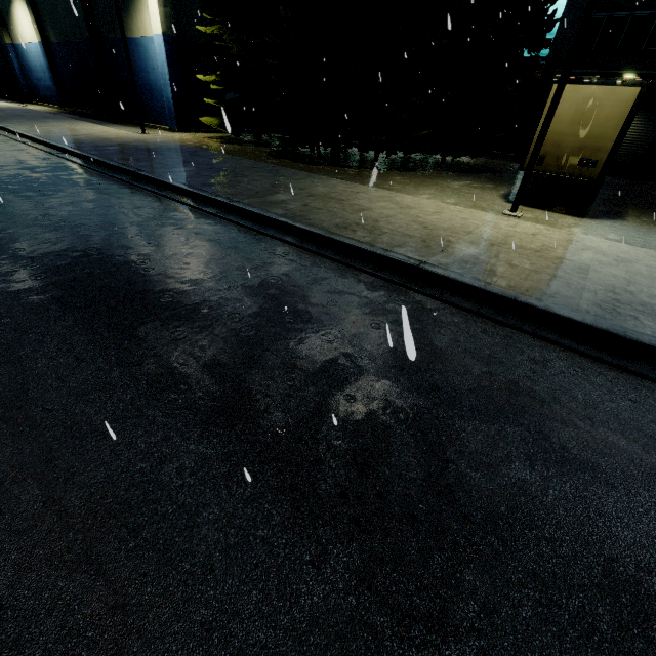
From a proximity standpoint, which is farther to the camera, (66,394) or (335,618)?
(66,394)

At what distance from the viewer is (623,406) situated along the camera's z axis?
369 centimetres

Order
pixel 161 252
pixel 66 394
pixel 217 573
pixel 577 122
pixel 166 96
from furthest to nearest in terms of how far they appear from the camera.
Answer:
pixel 166 96, pixel 577 122, pixel 161 252, pixel 66 394, pixel 217 573

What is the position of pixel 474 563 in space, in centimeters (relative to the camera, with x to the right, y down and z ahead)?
(102, 164, 229)

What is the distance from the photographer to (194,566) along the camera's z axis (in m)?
2.15

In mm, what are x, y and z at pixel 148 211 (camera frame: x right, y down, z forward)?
(-4525, -2926, 8250)

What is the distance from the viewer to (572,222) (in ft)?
32.9

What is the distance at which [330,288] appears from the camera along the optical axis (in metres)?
5.53

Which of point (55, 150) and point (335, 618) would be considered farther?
point (55, 150)

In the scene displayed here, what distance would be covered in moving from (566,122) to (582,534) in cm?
1192

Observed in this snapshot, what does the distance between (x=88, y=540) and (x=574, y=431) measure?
14.1 ft

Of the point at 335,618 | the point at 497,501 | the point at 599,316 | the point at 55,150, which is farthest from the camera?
the point at 55,150

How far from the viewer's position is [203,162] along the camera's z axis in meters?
13.1

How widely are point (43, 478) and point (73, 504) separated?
40 centimetres

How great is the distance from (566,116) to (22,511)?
1419 centimetres

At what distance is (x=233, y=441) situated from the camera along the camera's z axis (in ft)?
9.69

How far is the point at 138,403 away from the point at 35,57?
48.9 metres

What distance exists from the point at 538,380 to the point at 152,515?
4.19 meters

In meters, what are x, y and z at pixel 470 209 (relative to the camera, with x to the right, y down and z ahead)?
(4.27, -3.54, 9.80)

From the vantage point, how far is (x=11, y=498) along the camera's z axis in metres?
2.42

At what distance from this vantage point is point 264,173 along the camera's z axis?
12.1 m

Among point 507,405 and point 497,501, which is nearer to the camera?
point 497,501

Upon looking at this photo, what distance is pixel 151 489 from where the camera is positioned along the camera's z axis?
100 inches
